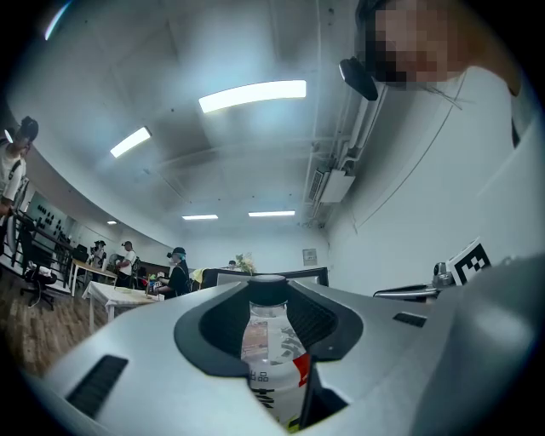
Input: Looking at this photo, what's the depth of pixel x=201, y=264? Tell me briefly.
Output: Approximately 4.33 m.
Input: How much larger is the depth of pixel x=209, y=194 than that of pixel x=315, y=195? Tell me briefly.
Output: Roughly 0.76 m.
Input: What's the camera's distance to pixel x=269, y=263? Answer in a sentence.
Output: Its depth is about 4.31 m.
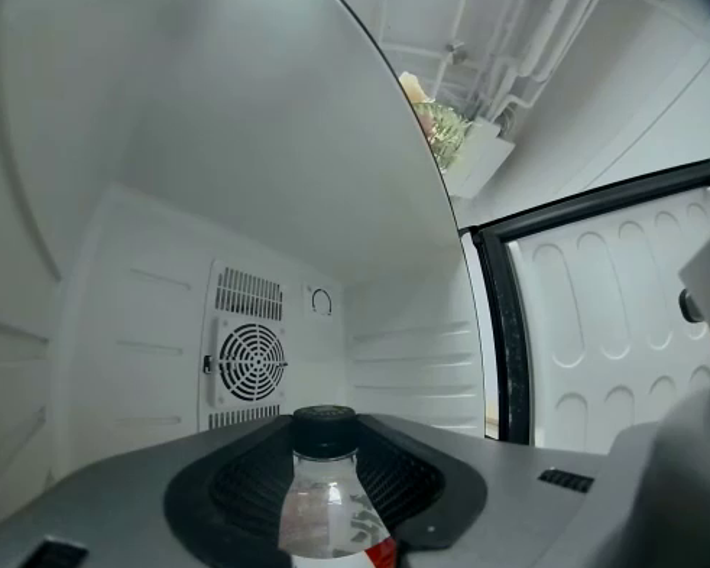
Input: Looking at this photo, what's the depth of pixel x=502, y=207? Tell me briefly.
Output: Approximately 2.36 m.
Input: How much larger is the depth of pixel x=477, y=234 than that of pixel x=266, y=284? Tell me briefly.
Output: Roughly 0.04 m.
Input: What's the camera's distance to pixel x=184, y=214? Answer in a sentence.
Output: Its depth is about 0.17 m.
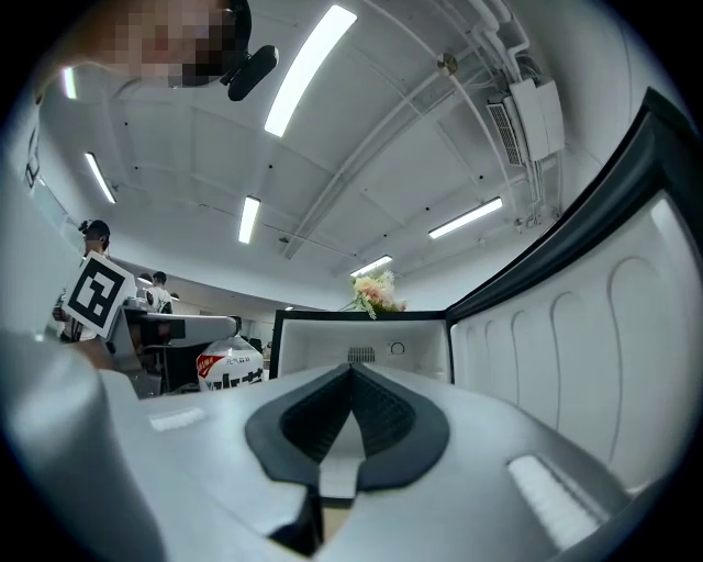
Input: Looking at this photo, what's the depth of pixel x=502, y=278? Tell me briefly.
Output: Approximately 0.15 m.
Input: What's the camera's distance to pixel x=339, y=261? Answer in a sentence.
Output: Its depth is about 4.73 m.
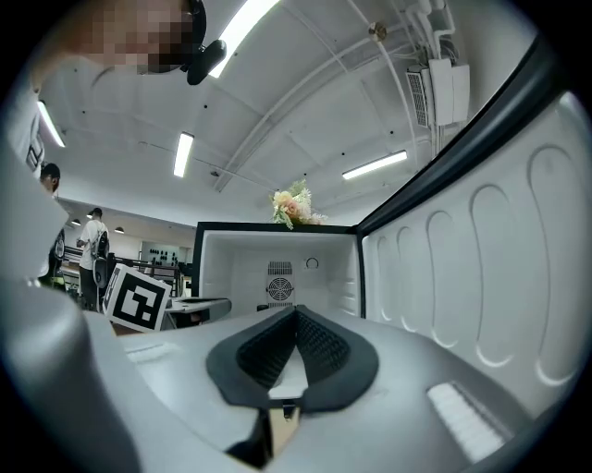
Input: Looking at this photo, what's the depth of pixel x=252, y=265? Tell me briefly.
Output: Approximately 0.49 m.
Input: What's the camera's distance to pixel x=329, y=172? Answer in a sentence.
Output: Its depth is about 3.34 m.
